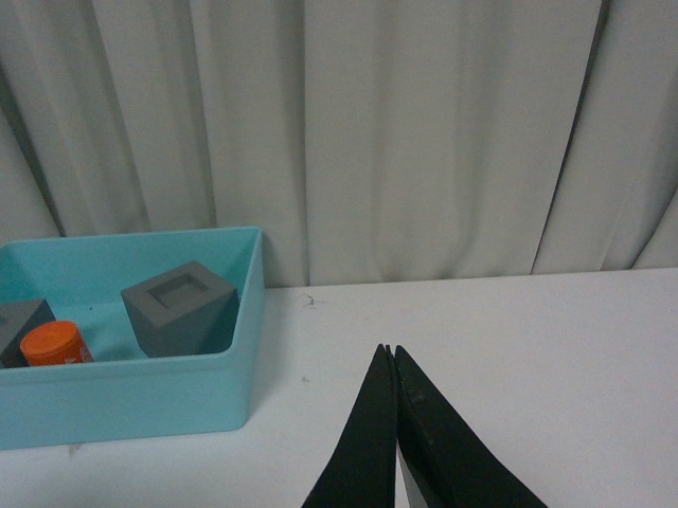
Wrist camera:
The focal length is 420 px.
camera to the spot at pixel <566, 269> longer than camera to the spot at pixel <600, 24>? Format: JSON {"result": true}
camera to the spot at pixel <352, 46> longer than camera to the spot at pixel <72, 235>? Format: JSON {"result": false}
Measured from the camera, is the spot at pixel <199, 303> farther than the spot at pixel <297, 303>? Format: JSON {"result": false}
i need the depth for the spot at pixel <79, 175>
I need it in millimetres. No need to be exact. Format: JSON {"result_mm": 480}
